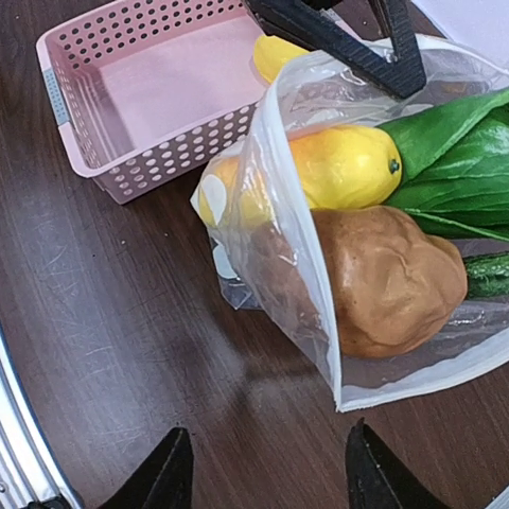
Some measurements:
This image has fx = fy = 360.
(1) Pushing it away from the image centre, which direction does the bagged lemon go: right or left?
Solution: Right.
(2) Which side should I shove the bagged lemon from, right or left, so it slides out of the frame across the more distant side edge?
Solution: Right.
